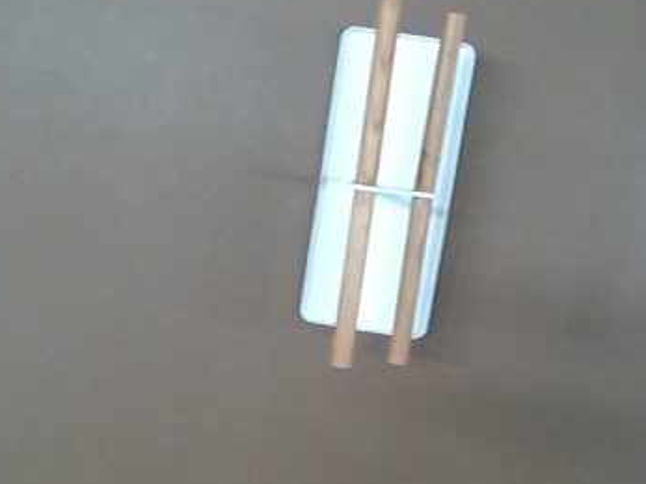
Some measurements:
Estimate depth: the surface at (492,60). In mm, please.
Answer:
581 millimeters
Estimate the camera's range to the surface at (328,362). In mm, please.
Answer:
616 millimeters
I want to know how far the surface at (278,192) is from the camera. In mm, please.
Answer:
602 millimeters
If I'm looking through this camera, how far away is the surface at (475,257) (mm)?
Answer:
596 millimeters
Camera distance of the surface at (362,110) (mm)?
Answer:
581 millimeters
what depth is the surface at (241,382) at
In mm, please.
Answer:
620 millimeters
